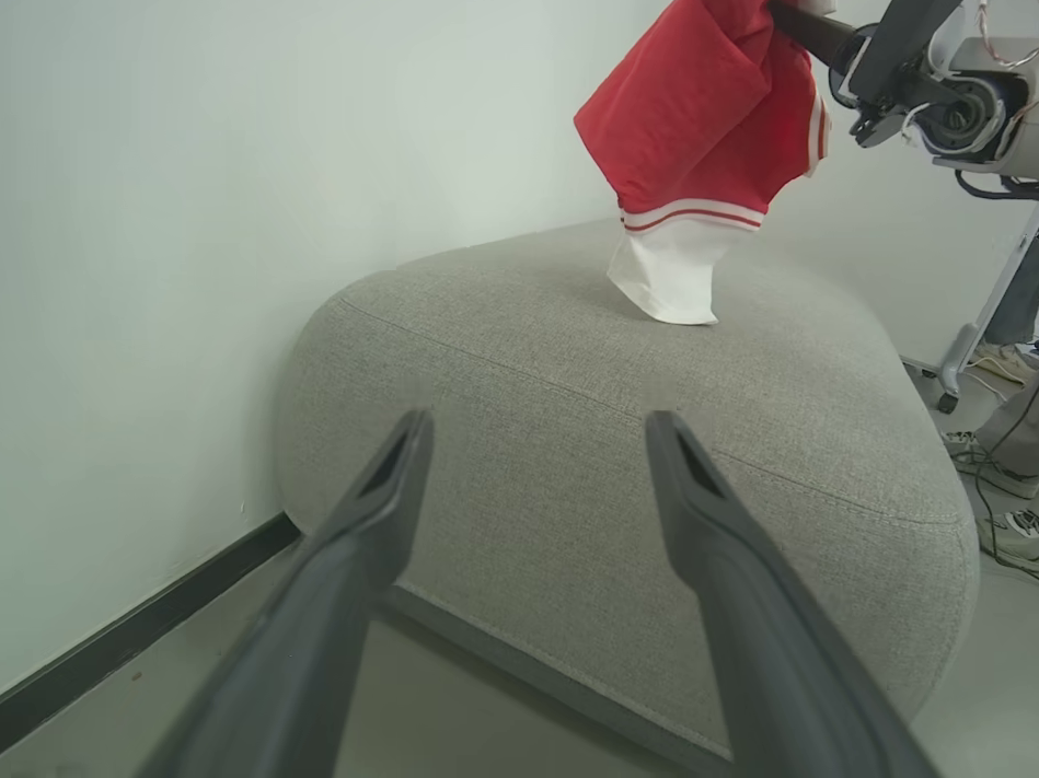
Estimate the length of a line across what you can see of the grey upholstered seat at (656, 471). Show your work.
Real size ≈ 51.6 cm
Edge pixels: (332, 297), (962, 636)
Apparent size = √((962 − 332)² + (636 − 297)²) = 715 px
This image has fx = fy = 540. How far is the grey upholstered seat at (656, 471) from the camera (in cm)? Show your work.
Distance from the camera = focal length × real size ÷ apparent size = 540 × 51.6 ÷ 715 = 39.0 cm
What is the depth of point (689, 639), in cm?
36.7
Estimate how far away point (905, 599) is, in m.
0.321
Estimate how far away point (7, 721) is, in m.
0.365
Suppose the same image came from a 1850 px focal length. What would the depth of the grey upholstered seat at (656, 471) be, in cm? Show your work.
Distance from the camera = focal length × real size ÷ apparent size = 1850 × 51.6 ÷ 715 = 133.5 cm
